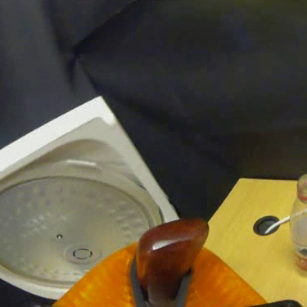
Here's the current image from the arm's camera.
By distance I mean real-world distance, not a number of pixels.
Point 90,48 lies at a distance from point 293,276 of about 0.653 m.
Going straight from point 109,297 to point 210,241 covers 0.456 m.
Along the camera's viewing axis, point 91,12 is 0.488 m out.
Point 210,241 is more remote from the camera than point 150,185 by 0.269 m.
